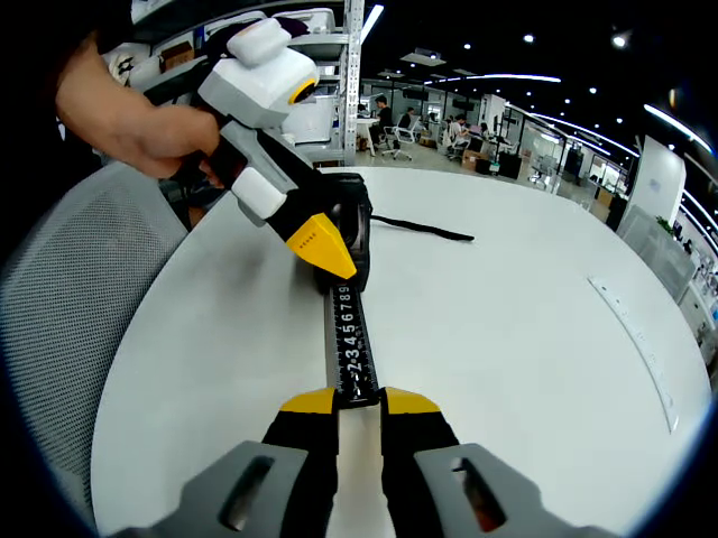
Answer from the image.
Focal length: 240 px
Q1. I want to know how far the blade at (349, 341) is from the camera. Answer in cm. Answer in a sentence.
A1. The camera is 14.1 centimetres from the blade at (349, 341).

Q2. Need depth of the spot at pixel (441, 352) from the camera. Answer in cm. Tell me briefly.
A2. 15.6 centimetres.

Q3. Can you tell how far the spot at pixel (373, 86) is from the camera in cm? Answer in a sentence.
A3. It's roughly 452.1 centimetres from the lens.

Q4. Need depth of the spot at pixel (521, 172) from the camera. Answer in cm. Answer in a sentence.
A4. The spot at pixel (521, 172) sits about 408.4 centimetres away.

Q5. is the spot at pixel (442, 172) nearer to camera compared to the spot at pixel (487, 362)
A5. no

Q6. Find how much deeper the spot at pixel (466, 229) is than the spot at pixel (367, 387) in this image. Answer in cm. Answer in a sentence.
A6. Depth difference is 18.7 centimetres.

